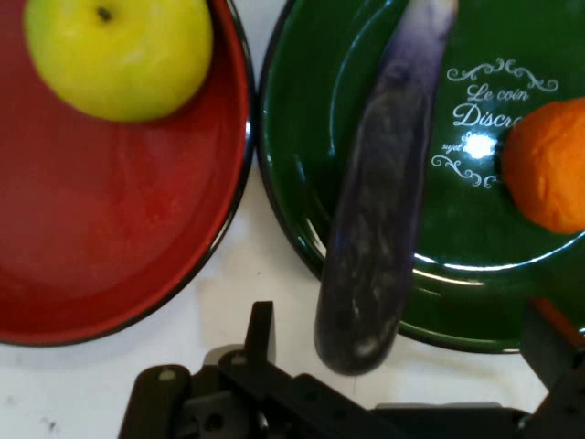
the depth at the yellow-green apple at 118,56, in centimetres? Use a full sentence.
In camera coordinates, the yellow-green apple at 118,56 has a depth of 24.5 cm.
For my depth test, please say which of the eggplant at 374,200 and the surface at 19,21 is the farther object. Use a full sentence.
Looking at the eggplant at 374,200 and the surface at 19,21, the one further back is the surface at 19,21.
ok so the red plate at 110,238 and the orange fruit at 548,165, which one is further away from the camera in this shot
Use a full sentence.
Ranking the red plate at 110,238 and the orange fruit at 548,165 by depth, the farther comes out as the red plate.
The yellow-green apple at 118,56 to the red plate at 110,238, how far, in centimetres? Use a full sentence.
A straight line from the yellow-green apple at 118,56 to the red plate at 110,238 would be 11.8 cm long.
